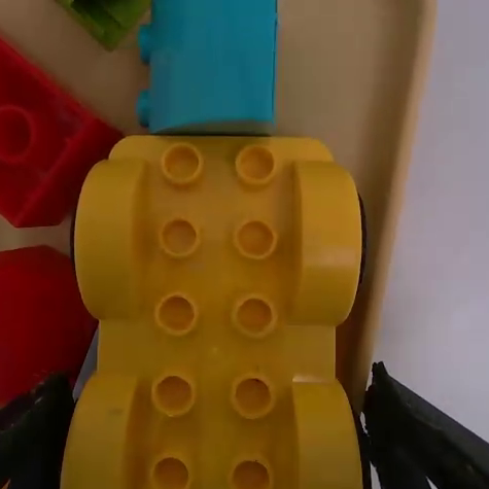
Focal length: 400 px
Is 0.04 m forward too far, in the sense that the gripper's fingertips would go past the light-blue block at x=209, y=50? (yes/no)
Yes.
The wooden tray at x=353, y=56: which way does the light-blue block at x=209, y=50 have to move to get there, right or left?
Right.
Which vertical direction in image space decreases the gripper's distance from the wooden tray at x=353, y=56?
Up.
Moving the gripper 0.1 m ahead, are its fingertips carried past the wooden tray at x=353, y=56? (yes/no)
Yes.
